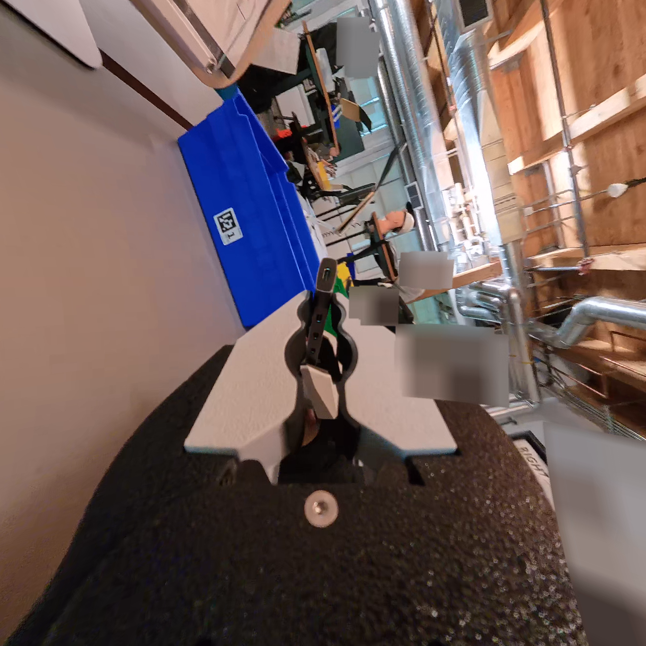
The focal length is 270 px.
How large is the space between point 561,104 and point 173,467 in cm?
353.6

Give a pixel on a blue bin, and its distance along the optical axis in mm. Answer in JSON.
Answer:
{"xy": [252, 217], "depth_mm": 345}

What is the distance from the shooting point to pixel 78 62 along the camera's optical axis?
235 mm

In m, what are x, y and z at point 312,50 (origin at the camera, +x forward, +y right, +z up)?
(2.481, -0.097, 2.490)

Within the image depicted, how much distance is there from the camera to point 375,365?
0.088 meters

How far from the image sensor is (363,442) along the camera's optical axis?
7.0 cm

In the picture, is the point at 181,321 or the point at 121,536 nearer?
the point at 121,536

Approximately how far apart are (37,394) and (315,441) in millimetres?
256

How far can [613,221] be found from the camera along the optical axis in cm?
280.2

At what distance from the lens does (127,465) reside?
60 millimetres

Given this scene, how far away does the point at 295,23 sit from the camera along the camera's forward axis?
487.8 centimetres

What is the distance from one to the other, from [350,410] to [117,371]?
18.5 cm

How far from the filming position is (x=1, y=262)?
0.469ft

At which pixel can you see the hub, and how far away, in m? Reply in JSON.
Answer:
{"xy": [327, 276], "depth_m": 0.127}

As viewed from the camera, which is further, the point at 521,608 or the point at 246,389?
the point at 246,389

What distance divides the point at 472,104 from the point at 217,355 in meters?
4.218

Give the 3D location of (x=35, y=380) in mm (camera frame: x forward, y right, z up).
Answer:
(142, -150, -30)

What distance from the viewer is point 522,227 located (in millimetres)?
3287

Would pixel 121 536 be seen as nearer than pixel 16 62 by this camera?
Yes
